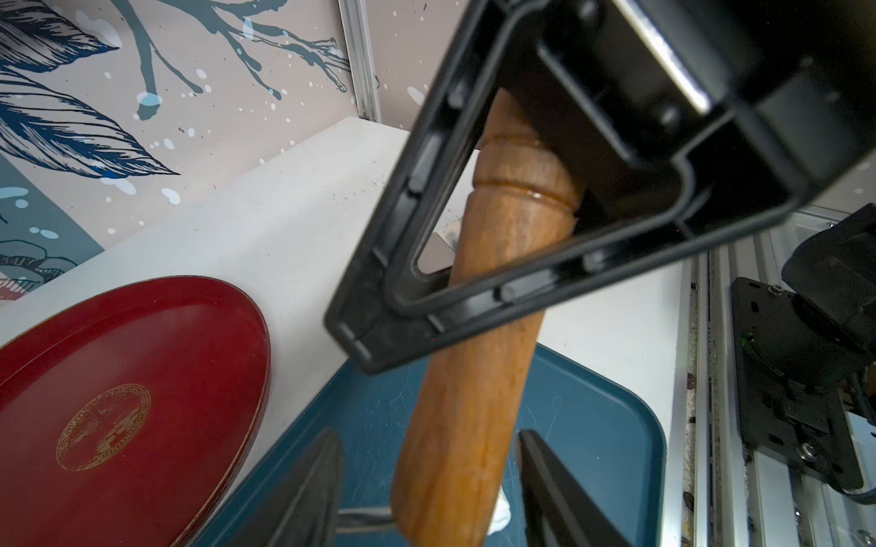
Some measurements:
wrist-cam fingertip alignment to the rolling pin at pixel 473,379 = Right 0.4 in / up 1.4 in
